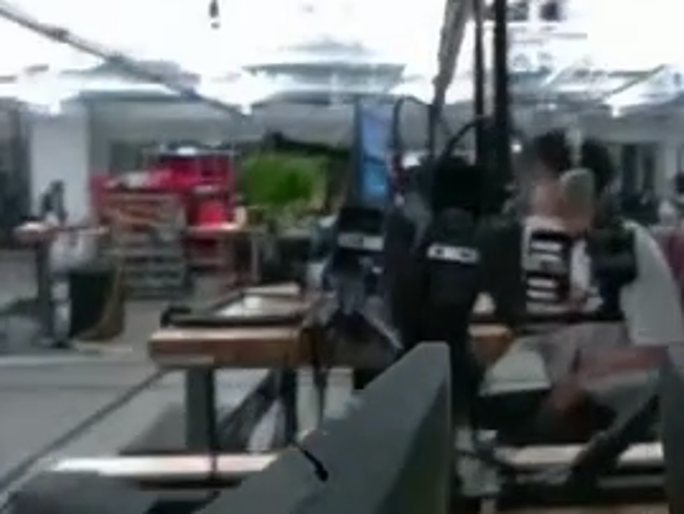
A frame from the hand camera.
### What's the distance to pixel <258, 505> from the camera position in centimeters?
7

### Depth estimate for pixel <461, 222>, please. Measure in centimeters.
63

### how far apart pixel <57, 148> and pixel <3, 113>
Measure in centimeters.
38

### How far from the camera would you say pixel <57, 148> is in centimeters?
577

